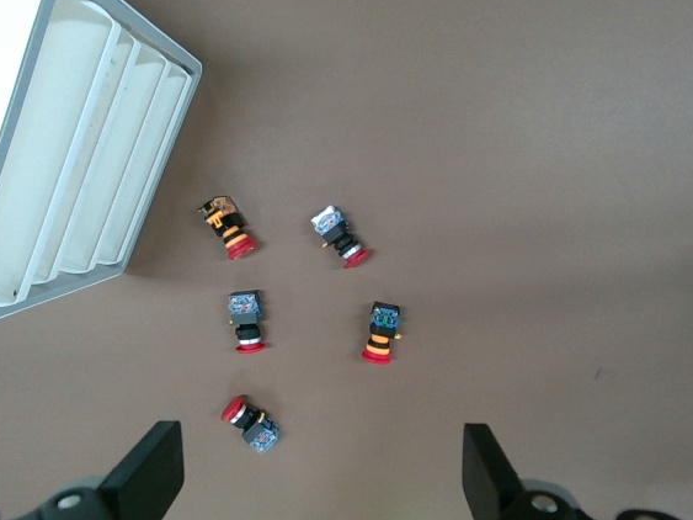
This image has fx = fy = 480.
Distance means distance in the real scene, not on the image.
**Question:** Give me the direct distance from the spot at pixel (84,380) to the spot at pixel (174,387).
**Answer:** 12.4 cm

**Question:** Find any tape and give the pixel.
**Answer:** No tape in view, so I can't say.

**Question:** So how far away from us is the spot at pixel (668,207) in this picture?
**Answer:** 60.0 cm

